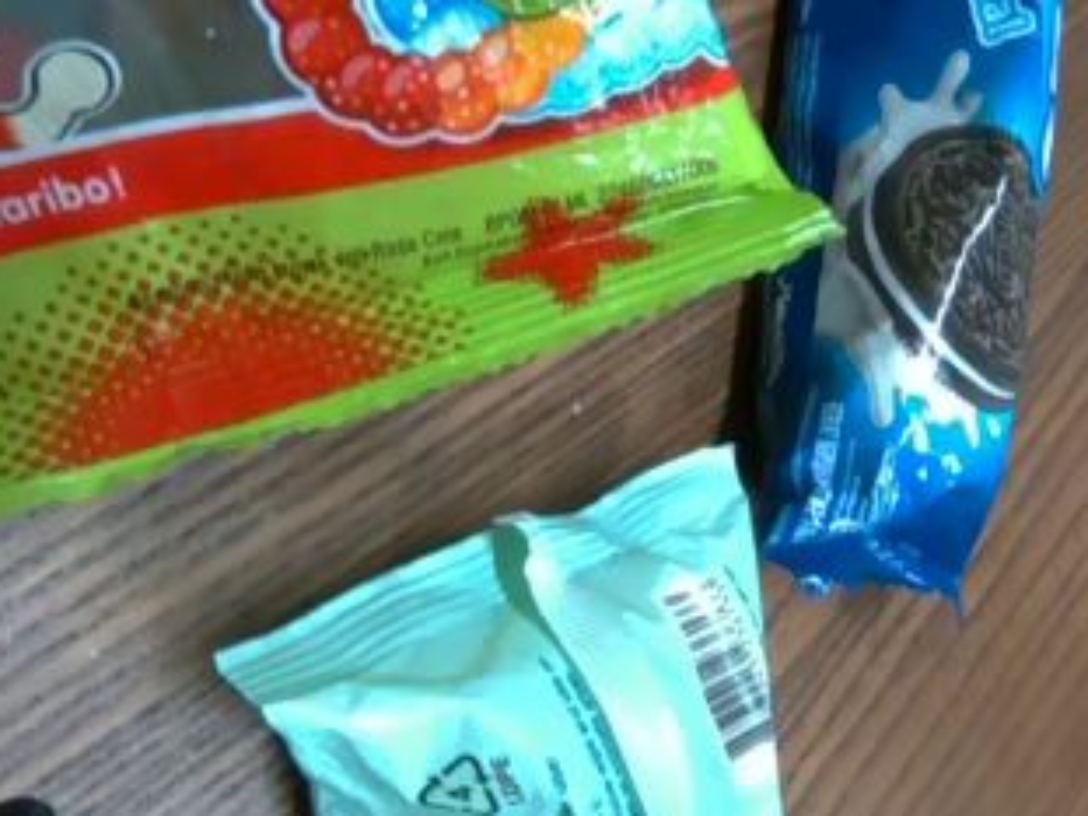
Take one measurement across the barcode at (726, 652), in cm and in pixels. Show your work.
True size ≈ 2.4 cm
Endpoints: (696, 582), (764, 739)
Apparent size = √((764 - 696)² + (739 - 582)²) = 171 px
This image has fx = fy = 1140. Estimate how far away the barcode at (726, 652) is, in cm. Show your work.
Distance = focal length · true size / apparent size = 1140 · 2.4 / 171 = 16.0 cm
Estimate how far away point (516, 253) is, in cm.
12.9
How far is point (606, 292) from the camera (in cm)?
12.7
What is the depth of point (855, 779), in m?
0.234
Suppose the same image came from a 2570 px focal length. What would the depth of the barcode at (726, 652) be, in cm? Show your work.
Distance = focal length · true size / apparent size = 2570 · 2.4 / 171 = 36.1 cm
